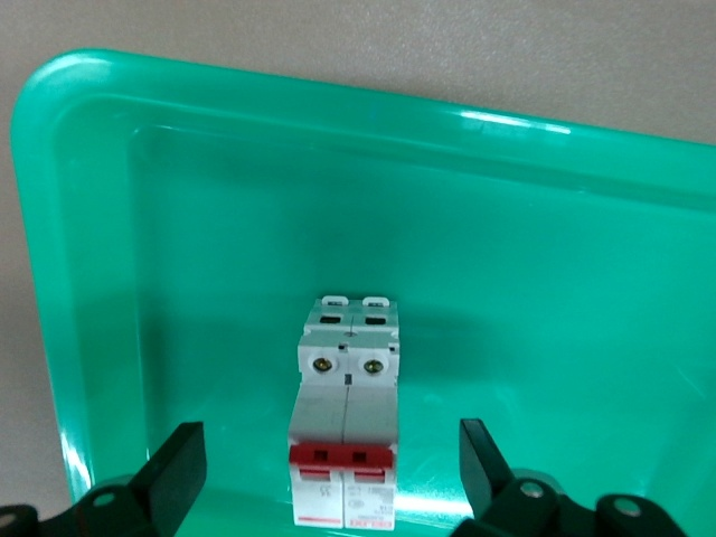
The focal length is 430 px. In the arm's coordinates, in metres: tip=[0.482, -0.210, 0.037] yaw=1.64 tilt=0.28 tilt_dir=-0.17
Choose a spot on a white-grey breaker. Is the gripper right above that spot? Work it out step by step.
White-grey breaker: pixel (346, 392)
Going straight down, the gripper lands at: (332, 427)
Offset right in the picture ≈ 0.005 m
Offset up in the picture ≈ 0.020 m
Picture right, in the arm's axes = (cos(yaw), sin(yaw)) = (cos(1.64), sin(1.64)) = (-0.069, 0.998)
Picture up, in the arm's axes = (-sin(yaw), cos(yaw)) = (-0.998, -0.069)
Move = offset right · picture right + offset up · picture up = 0.005 · (-0.069, 0.998) + 0.020 · (-0.998, -0.069) = (-0.020, 0.004) m
Target = tip + move = (0.482, -0.210) + (-0.020, 0.004) = (0.462, -0.206) m
Length of the move = √((-0.020)² + 0.004²) = 0.02040 m
Lined up (within 0.02 m)? 0.02040 ≥ 0.02, so no
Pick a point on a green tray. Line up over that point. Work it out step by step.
Green tray: pixel (559, 281)
Going straight down, the gripper lands at: (332, 427)
Offset right in the picture ≈ 0.091 m
Offset up in the picture ≈ 0.044 m
Picture right, in the arm's axes = (cos(yaw), sin(yaw)) = (cos(1.64), sin(1.64)) = (-0.069, 0.998)
Picture up, in the arm's axes = (-sin(yaw), cos(yaw)) = (-0.998, -0.069)
Move = offset right · picture right + offset up · picture up = 0.091 · (-0.069, 0.998) + 0.044 · (-0.998, -0.069) = (-0.050, 0.088) m
Target = tip + move = (0.482, -0.210) + (-0.050, 0.088) = (0.432, -0.122) m
Length of the move = √((-0.050)² + 0.088²) = 0.101 m
Lined up already (within 0.02 m)? 0.101 ≥ 0.02, so no
